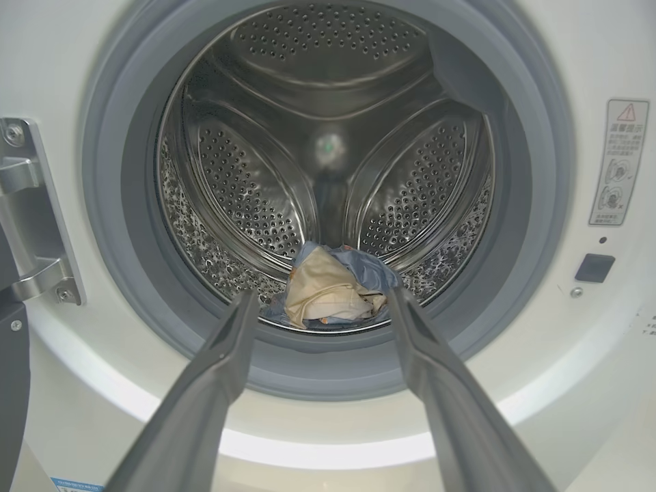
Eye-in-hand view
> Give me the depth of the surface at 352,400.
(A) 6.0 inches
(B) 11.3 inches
B
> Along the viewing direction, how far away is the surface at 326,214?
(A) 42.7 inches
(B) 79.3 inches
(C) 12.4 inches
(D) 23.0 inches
D
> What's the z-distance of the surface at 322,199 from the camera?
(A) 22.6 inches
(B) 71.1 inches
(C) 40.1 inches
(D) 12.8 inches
A
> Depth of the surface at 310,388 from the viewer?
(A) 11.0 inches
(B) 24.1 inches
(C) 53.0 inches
A
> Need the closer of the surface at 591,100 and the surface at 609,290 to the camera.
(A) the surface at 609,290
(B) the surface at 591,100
B
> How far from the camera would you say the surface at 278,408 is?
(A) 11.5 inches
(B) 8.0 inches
A
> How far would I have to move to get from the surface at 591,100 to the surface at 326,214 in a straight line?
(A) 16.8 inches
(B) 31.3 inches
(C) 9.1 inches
A
